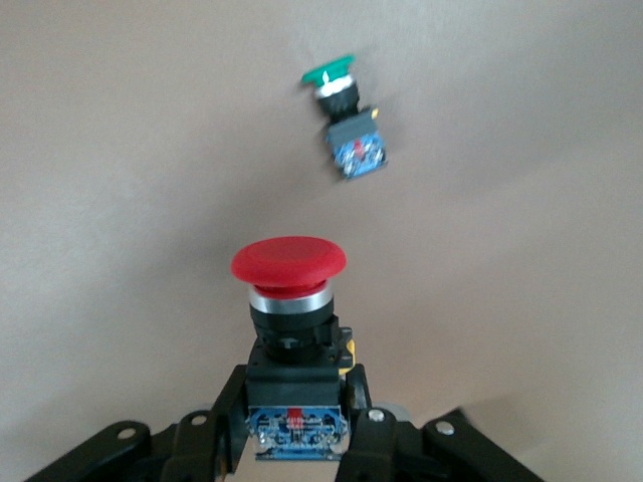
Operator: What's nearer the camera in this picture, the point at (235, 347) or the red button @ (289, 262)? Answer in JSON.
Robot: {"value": "red button @ (289, 262)"}
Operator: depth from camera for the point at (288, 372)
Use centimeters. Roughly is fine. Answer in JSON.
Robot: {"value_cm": 13}
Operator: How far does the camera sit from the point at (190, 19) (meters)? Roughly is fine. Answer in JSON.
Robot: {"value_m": 0.27}
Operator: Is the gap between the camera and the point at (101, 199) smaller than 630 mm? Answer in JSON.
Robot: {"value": true}
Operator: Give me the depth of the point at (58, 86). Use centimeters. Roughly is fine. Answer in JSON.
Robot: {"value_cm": 28}
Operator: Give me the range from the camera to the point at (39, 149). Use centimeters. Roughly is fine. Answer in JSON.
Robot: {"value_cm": 29}
